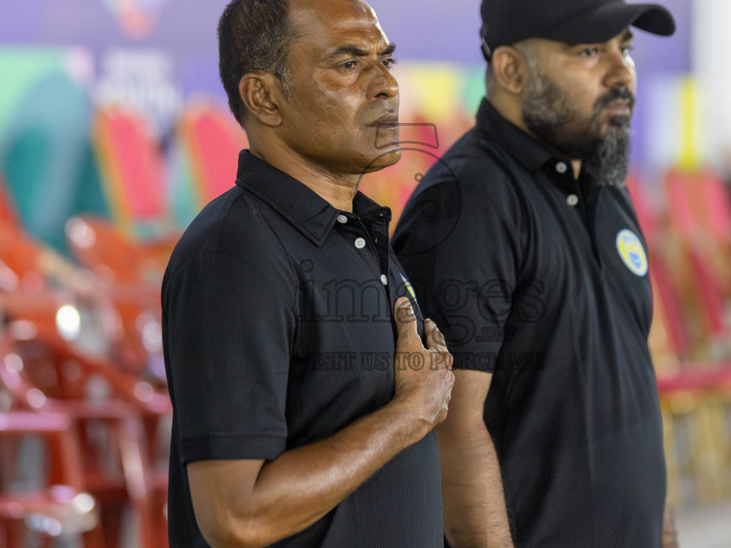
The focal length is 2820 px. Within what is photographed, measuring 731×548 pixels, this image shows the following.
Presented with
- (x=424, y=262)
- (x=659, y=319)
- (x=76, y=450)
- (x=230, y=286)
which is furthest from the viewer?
(x=659, y=319)

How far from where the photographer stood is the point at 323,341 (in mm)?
2895

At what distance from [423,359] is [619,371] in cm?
84

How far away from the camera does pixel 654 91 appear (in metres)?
20.0

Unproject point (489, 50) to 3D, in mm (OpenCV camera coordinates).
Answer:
(188, -338, 4260)

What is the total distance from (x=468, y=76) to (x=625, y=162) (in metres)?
13.1

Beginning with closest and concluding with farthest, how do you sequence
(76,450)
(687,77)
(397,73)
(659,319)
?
1. (76,450)
2. (659,319)
3. (397,73)
4. (687,77)

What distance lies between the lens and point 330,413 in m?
2.93

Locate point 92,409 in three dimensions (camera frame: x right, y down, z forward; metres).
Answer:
(-0.78, 0.39, 8.04)

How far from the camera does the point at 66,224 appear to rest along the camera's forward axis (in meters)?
11.6

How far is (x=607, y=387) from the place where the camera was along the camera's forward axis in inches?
152

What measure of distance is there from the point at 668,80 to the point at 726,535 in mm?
9397

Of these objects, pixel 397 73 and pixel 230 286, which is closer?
pixel 230 286

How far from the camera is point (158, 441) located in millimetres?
8621

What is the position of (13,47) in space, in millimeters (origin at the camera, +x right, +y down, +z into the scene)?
(-1440, -928, 11561)

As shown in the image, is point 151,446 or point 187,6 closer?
point 151,446

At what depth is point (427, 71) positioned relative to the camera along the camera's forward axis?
54.1ft

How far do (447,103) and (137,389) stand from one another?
8.49 metres

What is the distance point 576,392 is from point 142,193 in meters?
8.26

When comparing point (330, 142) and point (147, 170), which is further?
point (147, 170)

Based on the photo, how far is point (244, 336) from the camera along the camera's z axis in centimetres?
276

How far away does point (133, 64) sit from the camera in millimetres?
12608

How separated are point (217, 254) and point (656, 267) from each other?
9372 mm
